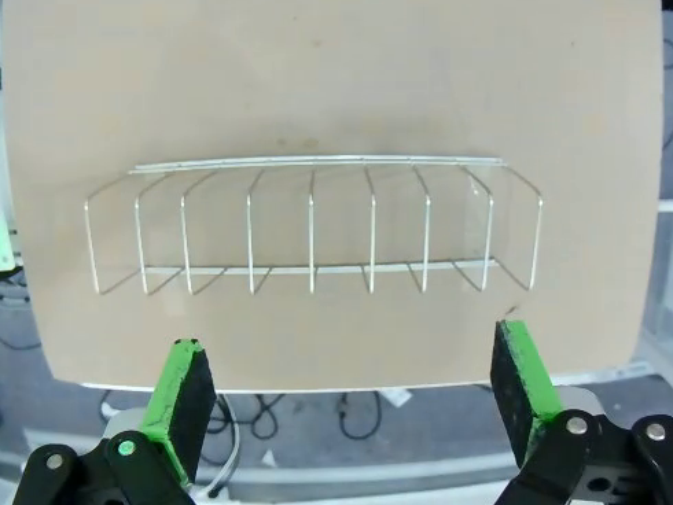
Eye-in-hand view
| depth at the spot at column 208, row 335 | 431 millimeters |
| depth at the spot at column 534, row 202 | 397 millimeters |
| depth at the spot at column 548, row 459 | 83 millimeters |
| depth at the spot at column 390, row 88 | 371 millimeters |
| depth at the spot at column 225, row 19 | 355 millimeters |
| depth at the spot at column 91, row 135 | 380 millimeters |
